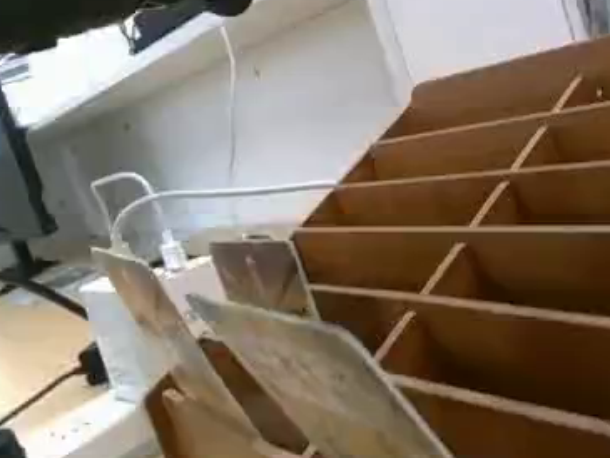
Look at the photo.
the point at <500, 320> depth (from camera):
16.5 cm
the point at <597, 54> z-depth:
22.1 cm
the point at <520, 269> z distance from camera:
18.7 cm
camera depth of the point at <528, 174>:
20.1 cm
